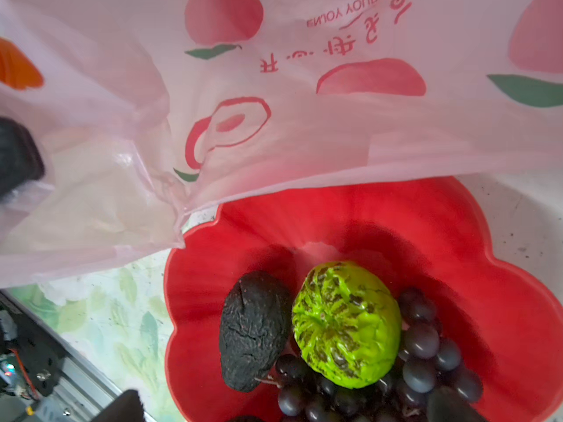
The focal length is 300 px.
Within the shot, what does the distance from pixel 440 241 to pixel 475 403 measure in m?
0.093

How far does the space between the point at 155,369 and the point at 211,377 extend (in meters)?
0.099

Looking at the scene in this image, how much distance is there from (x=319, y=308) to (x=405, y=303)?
59 millimetres

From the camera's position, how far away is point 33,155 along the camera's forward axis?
3.56 inches

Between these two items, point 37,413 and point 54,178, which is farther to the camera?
point 37,413

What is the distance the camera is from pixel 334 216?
8.05 inches

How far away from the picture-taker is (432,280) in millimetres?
188

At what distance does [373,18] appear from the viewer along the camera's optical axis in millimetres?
203

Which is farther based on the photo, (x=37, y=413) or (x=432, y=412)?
(x=37, y=413)

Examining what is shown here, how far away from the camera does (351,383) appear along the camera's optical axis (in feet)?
0.502

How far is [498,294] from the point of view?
15.5 cm

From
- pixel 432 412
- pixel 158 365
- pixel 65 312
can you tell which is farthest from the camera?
pixel 65 312

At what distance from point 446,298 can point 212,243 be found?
163 mm

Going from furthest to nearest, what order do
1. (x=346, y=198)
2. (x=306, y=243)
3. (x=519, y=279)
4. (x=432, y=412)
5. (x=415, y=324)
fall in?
(x=306, y=243), (x=346, y=198), (x=415, y=324), (x=519, y=279), (x=432, y=412)

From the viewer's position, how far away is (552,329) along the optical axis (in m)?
0.139

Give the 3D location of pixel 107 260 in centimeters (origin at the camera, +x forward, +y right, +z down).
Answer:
(11.7, -6.9, 1.9)

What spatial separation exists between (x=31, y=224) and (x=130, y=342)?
25.2cm

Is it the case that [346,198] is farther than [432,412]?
Yes

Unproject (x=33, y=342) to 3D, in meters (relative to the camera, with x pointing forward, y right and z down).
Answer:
(0.342, -0.293, 0.146)

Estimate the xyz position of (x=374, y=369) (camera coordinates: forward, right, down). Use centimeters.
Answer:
(15.4, 5.1, 8.1)

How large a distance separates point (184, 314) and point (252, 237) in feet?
0.251

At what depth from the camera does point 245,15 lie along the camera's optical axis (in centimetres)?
22.7

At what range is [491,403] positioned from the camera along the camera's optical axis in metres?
0.160
